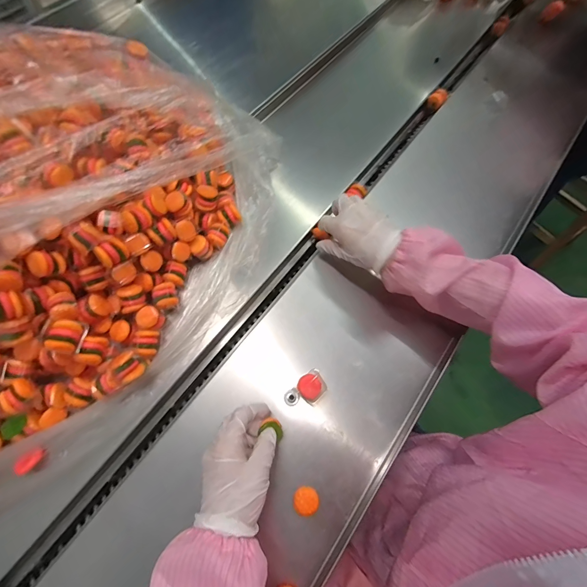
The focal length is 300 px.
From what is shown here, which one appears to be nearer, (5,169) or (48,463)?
(5,169)

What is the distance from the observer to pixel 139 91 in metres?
0.39

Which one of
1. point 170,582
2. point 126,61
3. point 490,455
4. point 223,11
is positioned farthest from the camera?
point 223,11

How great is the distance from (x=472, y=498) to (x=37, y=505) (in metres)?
0.48

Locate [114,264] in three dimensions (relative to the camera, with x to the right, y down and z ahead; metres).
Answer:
(-0.217, -0.036, 0.363)

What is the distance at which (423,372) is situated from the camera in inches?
15.38

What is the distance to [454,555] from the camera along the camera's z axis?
24.7 centimetres

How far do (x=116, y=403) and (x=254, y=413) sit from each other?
0.599 ft

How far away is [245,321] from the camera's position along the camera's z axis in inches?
17.63

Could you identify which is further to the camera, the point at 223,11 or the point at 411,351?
the point at 223,11

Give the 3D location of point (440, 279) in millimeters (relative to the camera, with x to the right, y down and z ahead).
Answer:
(165, -16, 335)

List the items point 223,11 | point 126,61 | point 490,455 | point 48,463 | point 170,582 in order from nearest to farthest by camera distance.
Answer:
point 170,582, point 490,455, point 48,463, point 126,61, point 223,11

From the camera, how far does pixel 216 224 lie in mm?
451

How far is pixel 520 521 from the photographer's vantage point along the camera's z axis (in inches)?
8.83

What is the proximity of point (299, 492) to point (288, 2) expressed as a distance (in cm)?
273.0

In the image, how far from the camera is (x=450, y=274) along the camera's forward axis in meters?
0.34

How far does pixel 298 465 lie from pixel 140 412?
8.20 inches

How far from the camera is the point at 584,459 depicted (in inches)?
9.44

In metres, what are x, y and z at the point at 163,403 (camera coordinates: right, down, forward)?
(-0.168, 0.143, 0.387)

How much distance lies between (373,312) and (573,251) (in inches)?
56.10

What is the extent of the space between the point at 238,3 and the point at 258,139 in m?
2.36

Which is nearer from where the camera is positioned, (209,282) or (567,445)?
(567,445)

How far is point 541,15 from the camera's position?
2.264ft
